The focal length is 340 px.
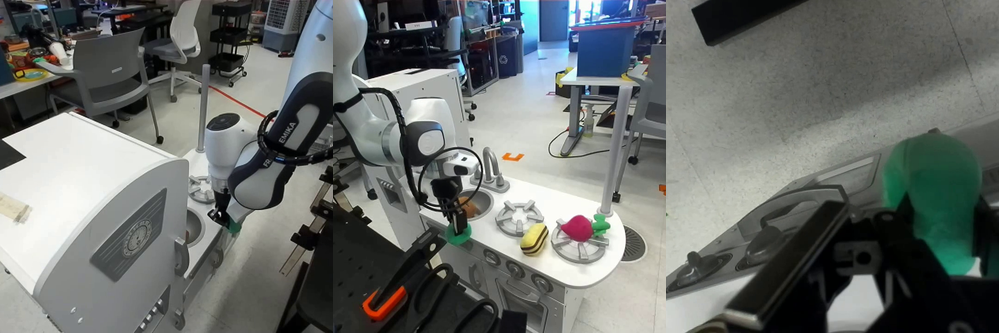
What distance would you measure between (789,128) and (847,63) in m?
0.182

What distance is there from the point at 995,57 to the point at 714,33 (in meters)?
0.529

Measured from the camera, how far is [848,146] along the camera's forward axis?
27.31 inches

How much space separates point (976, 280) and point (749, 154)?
2.351ft

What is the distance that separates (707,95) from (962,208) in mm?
722

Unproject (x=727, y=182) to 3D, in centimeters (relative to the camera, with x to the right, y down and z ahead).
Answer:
(-23.1, 3.6, 80.6)

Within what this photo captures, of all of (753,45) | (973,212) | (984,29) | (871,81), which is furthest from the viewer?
(753,45)

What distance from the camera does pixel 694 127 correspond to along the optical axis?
795 millimetres

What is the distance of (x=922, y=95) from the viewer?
0.619 meters

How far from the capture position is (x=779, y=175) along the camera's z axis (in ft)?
2.498

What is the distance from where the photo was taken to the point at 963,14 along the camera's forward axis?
22.06 inches

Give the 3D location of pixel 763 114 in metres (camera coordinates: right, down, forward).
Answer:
(-0.141, -0.108, 0.736)

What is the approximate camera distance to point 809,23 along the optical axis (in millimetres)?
656

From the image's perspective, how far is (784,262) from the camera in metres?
0.101

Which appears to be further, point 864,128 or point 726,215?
point 726,215

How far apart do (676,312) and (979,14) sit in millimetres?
590

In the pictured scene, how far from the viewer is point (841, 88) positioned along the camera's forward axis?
66.7 cm

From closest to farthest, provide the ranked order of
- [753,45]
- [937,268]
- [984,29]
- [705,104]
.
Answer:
[937,268] → [984,29] → [753,45] → [705,104]

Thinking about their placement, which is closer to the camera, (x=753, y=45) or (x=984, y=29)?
(x=984, y=29)

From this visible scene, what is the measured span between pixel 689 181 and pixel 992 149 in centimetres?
71.8

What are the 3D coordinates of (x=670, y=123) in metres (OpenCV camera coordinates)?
(-0.353, -0.095, 0.811)

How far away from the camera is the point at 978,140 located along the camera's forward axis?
353mm

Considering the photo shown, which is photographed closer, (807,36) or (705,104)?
(807,36)
